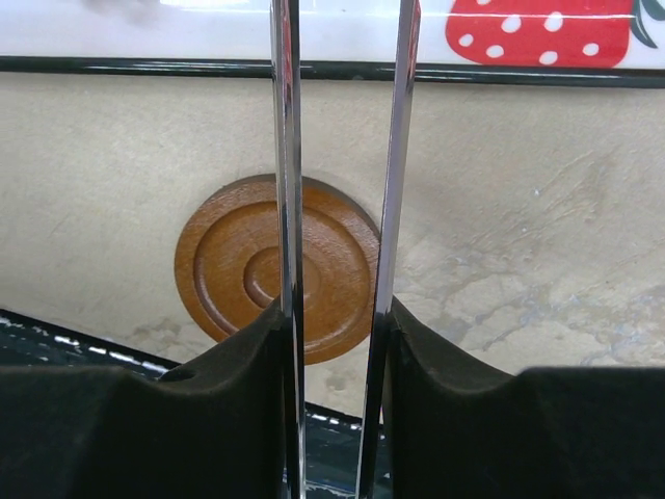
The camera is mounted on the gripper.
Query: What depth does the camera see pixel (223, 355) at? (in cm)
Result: 8.8 centimetres.
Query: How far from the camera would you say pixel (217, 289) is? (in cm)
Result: 21.3 centimetres.
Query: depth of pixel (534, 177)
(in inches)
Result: 7.6 inches.
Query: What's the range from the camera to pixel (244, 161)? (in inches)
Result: 7.5 inches.
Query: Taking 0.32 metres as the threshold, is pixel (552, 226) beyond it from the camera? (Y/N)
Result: N.
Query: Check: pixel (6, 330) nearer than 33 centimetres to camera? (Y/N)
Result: Y.
